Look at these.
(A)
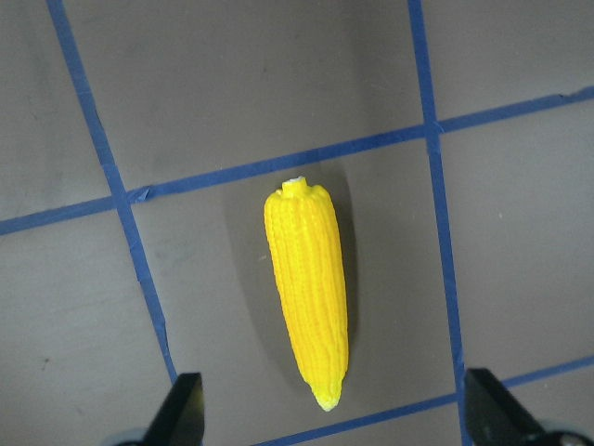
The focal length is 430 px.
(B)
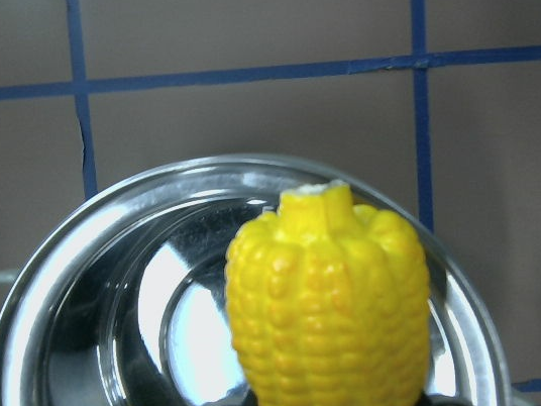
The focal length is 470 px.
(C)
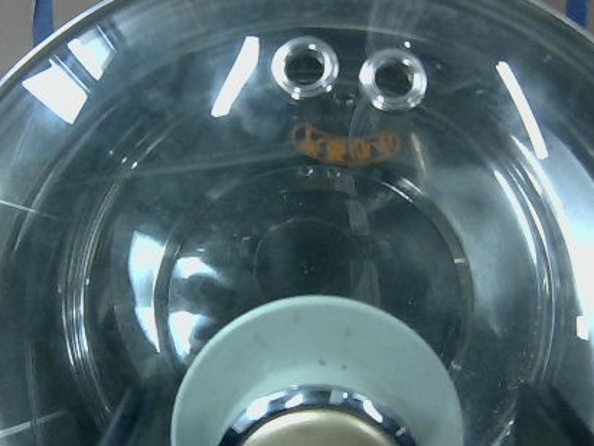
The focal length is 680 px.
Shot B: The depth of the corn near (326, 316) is 99 millimeters.
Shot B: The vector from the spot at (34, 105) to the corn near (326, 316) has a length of 325 millimeters.
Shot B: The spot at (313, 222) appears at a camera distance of 107 millimeters.
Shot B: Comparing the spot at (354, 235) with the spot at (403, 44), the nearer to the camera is the spot at (354, 235).
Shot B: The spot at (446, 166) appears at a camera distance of 327 millimeters.
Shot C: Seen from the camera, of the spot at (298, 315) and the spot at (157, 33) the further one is the spot at (157, 33).
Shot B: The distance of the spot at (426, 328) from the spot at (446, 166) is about 241 millimeters.
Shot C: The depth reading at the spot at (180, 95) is 187 millimeters.
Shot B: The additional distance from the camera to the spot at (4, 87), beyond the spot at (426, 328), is 241 millimeters.
